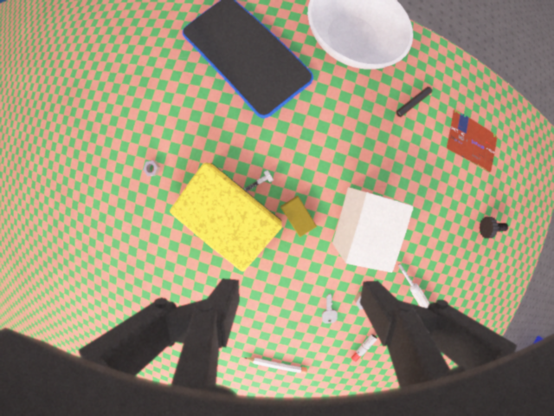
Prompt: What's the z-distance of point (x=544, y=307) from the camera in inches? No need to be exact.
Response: 41

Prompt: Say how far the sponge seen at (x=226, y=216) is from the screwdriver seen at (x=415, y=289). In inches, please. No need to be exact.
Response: 9

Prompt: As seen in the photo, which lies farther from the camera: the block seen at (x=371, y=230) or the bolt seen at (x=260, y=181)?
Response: bolt

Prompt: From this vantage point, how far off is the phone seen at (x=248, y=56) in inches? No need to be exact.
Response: 9

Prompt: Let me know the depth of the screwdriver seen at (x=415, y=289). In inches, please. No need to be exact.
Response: 11

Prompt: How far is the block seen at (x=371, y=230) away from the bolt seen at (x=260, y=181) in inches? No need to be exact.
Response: 5

